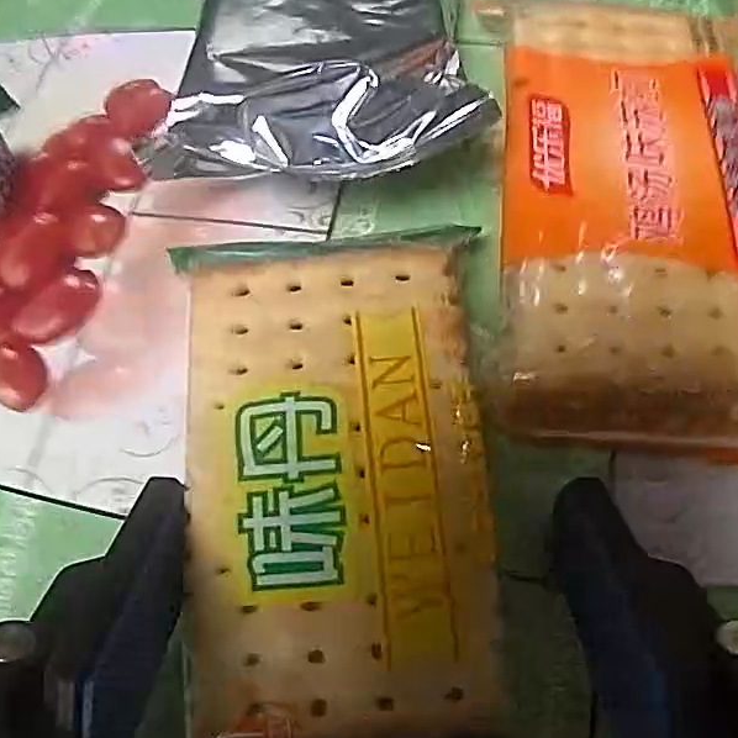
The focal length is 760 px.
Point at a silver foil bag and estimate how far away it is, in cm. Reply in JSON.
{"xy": [322, 78], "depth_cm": 15.4}
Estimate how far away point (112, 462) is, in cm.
13.7
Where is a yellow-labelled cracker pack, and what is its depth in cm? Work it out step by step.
Pixel: (347, 497)
Edges: (190, 522), (492, 499)
Size in the image = sqrt((492 - 190)**2 + (522 - 499)**2) = 303 px
Actual size ~ 4.6 cm
Depth = focal length * actual size / size in the image = 760 * 4.6 / 303 = 11.5 cm
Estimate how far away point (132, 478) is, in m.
0.13
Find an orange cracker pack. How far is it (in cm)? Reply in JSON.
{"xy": [649, 238], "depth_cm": 13.0}
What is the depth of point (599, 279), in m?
0.13
